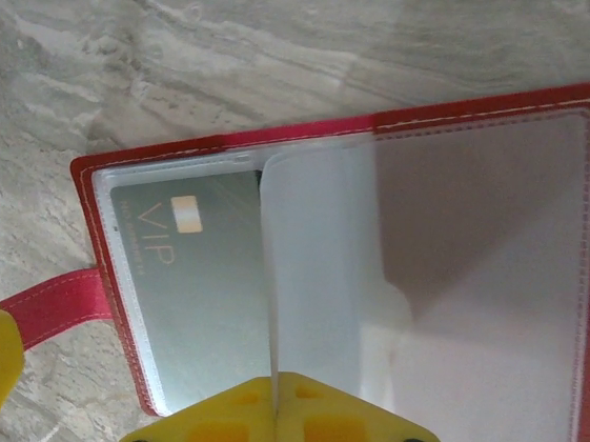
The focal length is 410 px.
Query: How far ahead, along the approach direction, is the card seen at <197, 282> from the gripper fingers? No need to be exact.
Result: Approx. 4 cm.
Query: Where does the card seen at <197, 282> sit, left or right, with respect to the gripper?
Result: Left.
